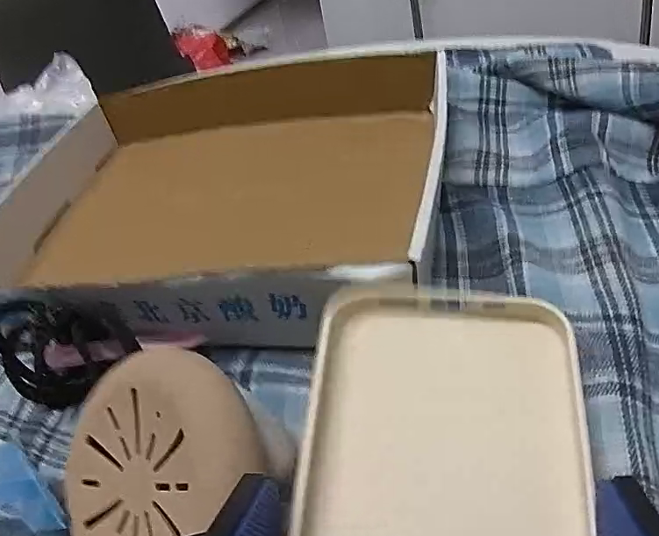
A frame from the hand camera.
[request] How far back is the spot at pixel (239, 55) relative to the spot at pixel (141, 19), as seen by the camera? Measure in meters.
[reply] About 1.82 m.
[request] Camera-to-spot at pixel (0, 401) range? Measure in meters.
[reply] About 0.22 m.
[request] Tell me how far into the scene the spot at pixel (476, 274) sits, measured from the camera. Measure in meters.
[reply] About 0.21 m.
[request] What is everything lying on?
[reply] a blue plaid cloth
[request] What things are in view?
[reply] open cardboard box, cream tray, tan slotted oval item, black cable, plaid cloth, clear plastic, red item
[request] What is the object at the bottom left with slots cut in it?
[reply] a tan oval item, like a soap dish
